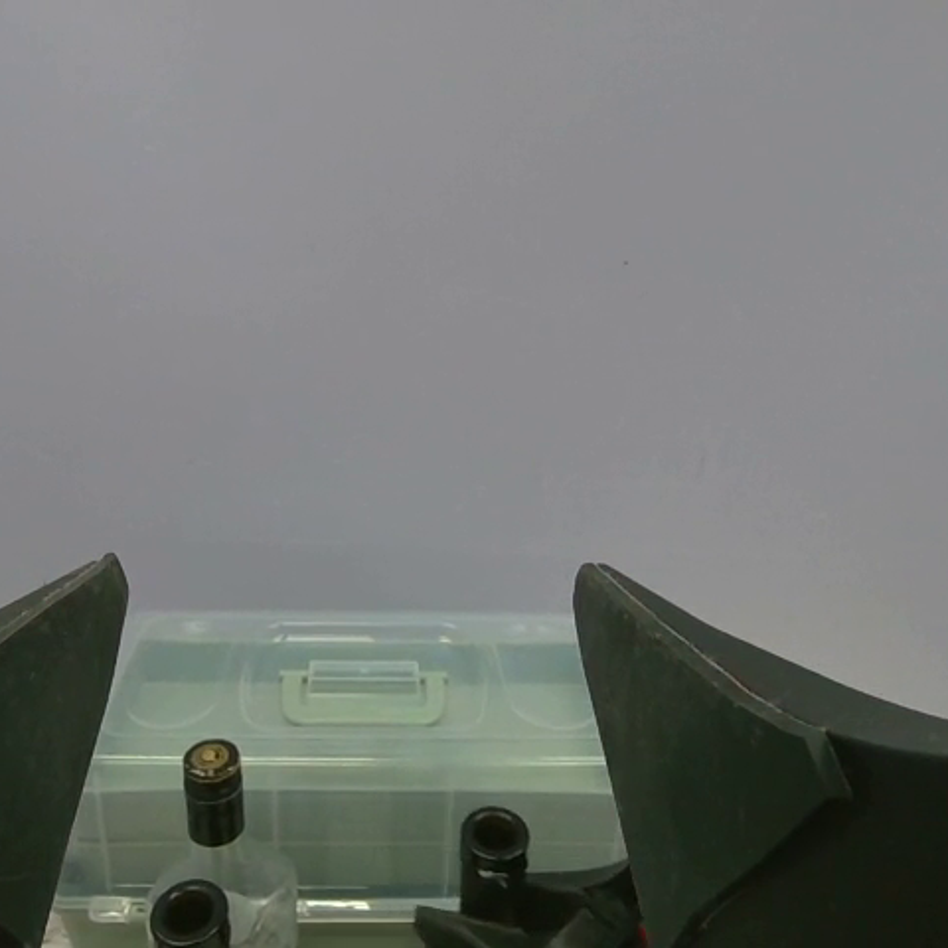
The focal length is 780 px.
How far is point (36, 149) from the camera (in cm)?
58.2
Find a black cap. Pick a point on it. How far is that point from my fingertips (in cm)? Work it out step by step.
Where the fingertips would meet: at (348, 582), depth ≈ 14.9 cm
Black cap: at (190, 913), depth ≈ 29.3 cm
Forward = object depth − fingertip depth = 29.3 − 14.9 = 14.4 cm
Right of the fingertips ≈ -6.7 cm
Down from the fingertips ≈ 14.5 cm
Total distance = √(forward² + right² + down²) = √(14.4² + (-6.7)² + 14.5²) = 21.5 cm
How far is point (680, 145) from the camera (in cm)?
57.6
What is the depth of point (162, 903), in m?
0.290
